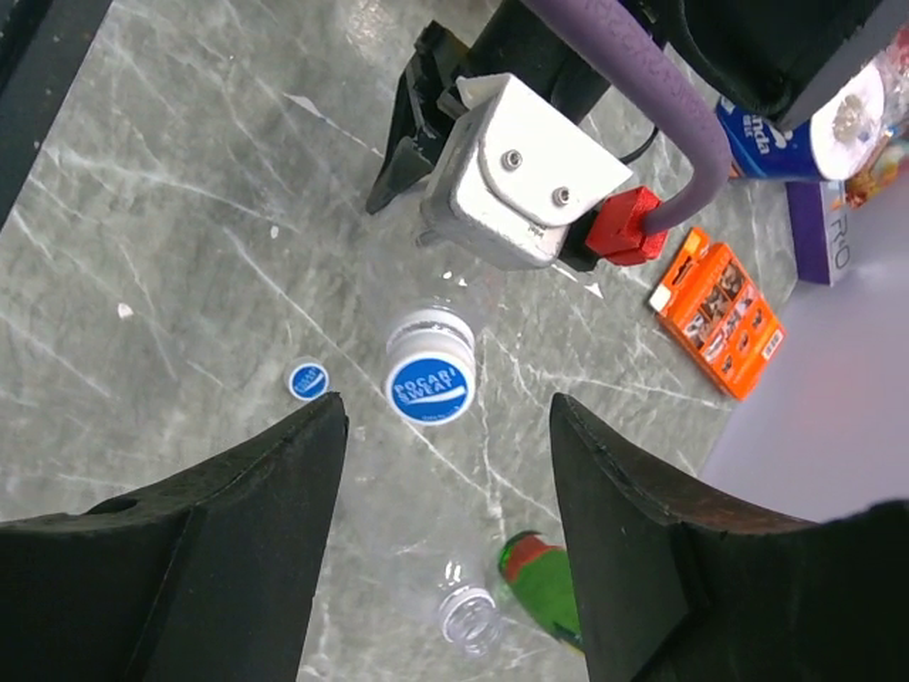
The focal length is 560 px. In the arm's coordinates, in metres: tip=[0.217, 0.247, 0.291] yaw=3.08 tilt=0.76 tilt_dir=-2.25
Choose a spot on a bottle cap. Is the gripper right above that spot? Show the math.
Bottle cap: pixel (431, 384)
Spot straight below the gripper: (399, 370)
Error right in the image ~ 0.010 m
Error up in the image ~ -0.005 m
Image right, in the arm's axes = (cos(yaw), sin(yaw)) = (cos(3.08), sin(3.08)) = (-0.998, 0.062)
Image up, in the arm's axes = (-sin(yaw), cos(yaw)) = (-0.062, -0.998)
Move = error right * image right + error up * image up = 0.010 * (-0.998, 0.062) + (-0.005) * (-0.062, -0.998) = (-0.010, 0.006) m
Target = tip + move = (0.217, 0.247) + (-0.010, 0.006) = (0.207, 0.253) m
Length of the move = sqrt((-0.010)**2 + 0.006**2) = 0.012 m
Lined up (within 0.02 m)? 0.012 < 0.02, so yes
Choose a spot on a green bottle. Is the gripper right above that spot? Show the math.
Green bottle: pixel (534, 569)
Spot straight below the gripper: (399, 370)
Error right in the image ~ 0.204 m
Error up in the image ~ -0.294 m
Image right, in the arm's axes = (cos(yaw), sin(yaw)) = (cos(3.08), sin(3.08)) = (-0.998, 0.062)
Image up, in the arm's axes = (-sin(yaw), cos(yaw)) = (-0.062, -0.998)
Move = error right * image right + error up * image up = 0.204 * (-0.998, 0.062) + (-0.294) * (-0.062, -0.998) = (-0.185, 0.306) m
Target = tip + move = (0.217, 0.247) + (-0.185, 0.306) = (0.032, 0.553) m
Length of the move = sqrt((-0.185)**2 + 0.306**2) = 0.358 m
Lined up (within 0.02 m)? 0.358 >= 0.02, so no
